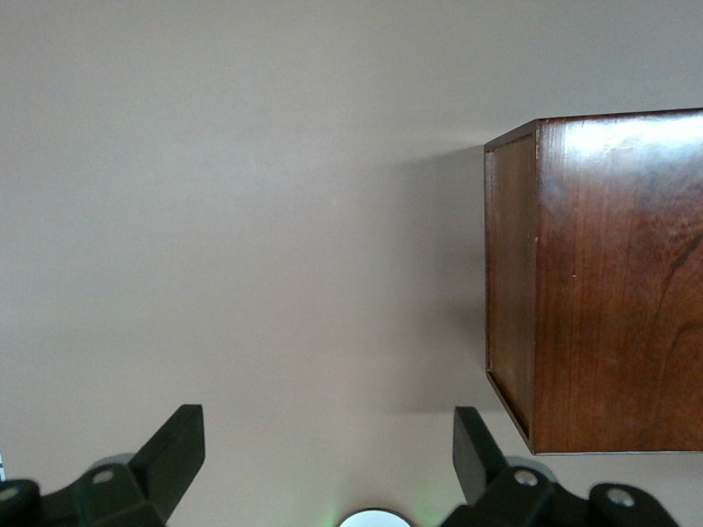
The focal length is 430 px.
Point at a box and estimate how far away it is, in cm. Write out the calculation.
Location: (614, 286)
Endpoints: (593, 116), (593, 451)
Span in pixels = 451 - 116 = 335 px
Actual span ≈ 33.8 cm
Depth = focal length · actual span / span in pixels = 430 · 33.8 / 335 = 43.4 cm
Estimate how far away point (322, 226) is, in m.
0.637
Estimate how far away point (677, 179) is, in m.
0.395
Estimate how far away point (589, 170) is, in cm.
39.9
